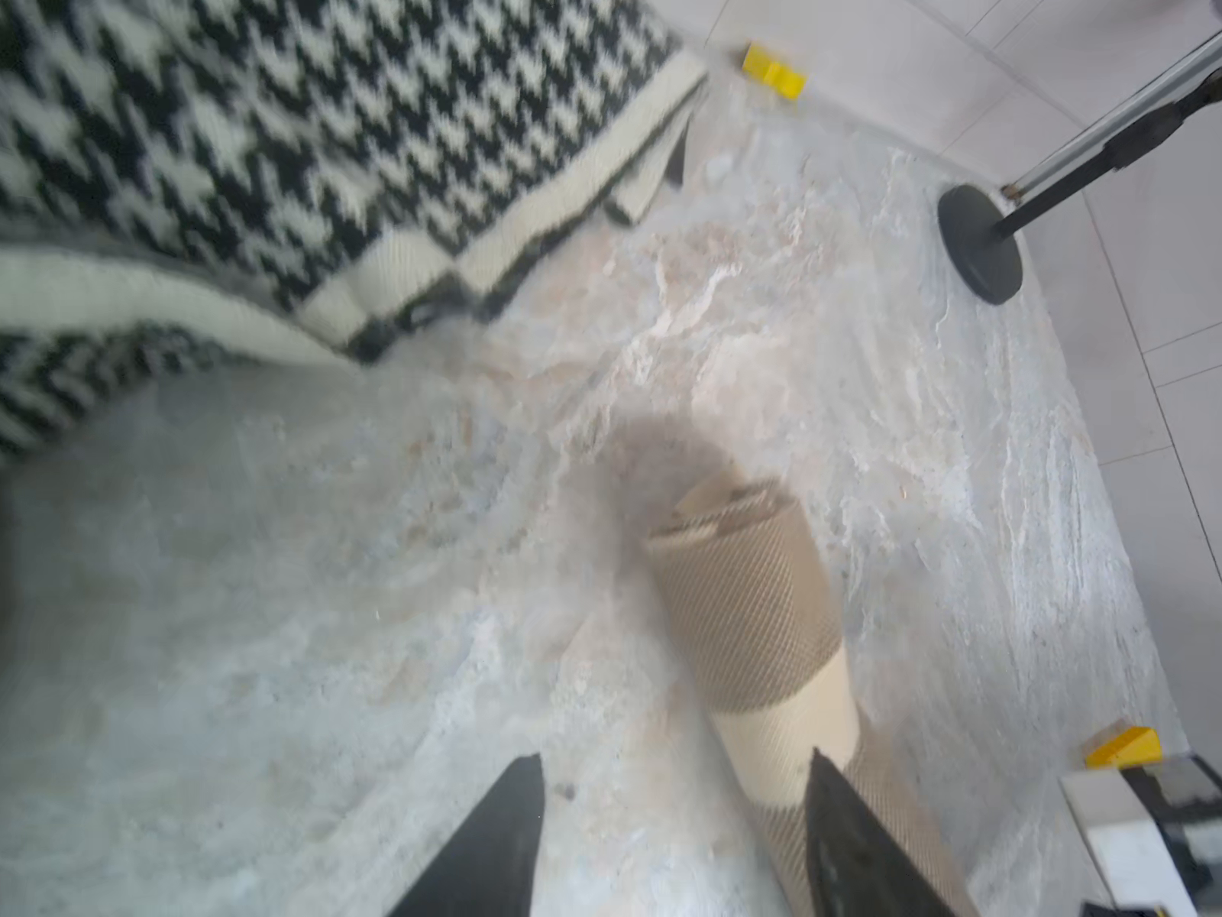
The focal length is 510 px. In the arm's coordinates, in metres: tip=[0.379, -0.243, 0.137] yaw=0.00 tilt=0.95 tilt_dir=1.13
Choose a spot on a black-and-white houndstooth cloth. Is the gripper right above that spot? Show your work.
Black-and-white houndstooth cloth: at (255, 179)
Going straight down, the gripper lands at: (517, 722)
Error right in the image: about -0.105 m
Error up in the image: about 0.143 m
Image right, in the arm's axes = (cos(yaw), sin(yaw)) = (cos(0.00), sin(0.00)) = (1.000, 0.000)
Image up, in the arm's axes = (-sin(yaw), cos(yaw)) = (0.000, 1.000)
Move = error right * image right + error up * image up = -0.105 * (1.000, 0.000) + 0.143 * (0.000, 1.000) = (-0.105, 0.143) m
Target = tip + move = (0.379, -0.243) + (-0.105, 0.143) = (0.274, -0.100) m
Length of the move = sqrt((-0.105)^2 + 0.143^2) = 0.177 m
Lined up (within 0.02 m)? 0.177 >= 0.02, so no
